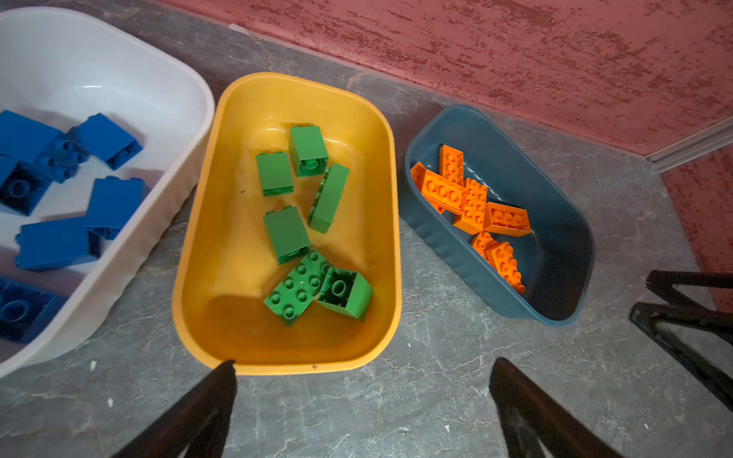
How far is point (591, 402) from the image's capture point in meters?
0.32

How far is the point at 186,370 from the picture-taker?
0.684 feet

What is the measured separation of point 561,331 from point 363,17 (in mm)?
471

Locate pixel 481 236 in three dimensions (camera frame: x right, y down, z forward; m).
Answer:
(0.151, 0.011, 0.331)

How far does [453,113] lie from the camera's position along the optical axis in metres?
0.32

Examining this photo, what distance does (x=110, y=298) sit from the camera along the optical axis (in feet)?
0.62

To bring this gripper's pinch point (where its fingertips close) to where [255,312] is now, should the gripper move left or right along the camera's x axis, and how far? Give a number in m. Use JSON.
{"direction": "left", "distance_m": 0.097}

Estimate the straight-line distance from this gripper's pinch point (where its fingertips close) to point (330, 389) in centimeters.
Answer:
16.9

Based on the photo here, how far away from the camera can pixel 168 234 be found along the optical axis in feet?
0.77

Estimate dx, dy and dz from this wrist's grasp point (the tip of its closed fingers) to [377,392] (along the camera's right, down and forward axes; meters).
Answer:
(0.014, 0.097, 0.153)

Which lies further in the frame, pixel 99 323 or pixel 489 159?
pixel 489 159

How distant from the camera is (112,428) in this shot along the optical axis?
18.5 centimetres

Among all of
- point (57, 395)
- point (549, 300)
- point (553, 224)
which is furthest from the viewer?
point (553, 224)

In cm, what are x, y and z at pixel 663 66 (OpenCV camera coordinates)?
(46.6, -23.3, 40.0)

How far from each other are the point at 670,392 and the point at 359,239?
0.48 m

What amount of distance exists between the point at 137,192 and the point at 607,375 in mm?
560

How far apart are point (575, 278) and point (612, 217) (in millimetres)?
256

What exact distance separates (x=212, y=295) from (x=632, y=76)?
2.160 ft

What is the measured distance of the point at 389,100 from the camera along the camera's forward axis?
378 mm

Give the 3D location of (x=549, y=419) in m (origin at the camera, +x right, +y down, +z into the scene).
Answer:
(0.048, 0.046, 0.066)

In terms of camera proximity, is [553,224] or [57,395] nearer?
[57,395]

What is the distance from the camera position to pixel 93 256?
0.20 meters

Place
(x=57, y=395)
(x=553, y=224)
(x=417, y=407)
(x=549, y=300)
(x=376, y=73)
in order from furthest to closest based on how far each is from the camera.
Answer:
(x=376, y=73) → (x=553, y=224) → (x=549, y=300) → (x=417, y=407) → (x=57, y=395)

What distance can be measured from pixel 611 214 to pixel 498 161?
28.6 centimetres

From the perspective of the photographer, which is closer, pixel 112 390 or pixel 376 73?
pixel 112 390

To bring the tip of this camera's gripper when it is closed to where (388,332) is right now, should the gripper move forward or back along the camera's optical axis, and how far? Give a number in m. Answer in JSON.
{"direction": "forward", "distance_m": 0.108}

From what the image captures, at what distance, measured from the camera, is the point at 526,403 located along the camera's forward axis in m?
0.07
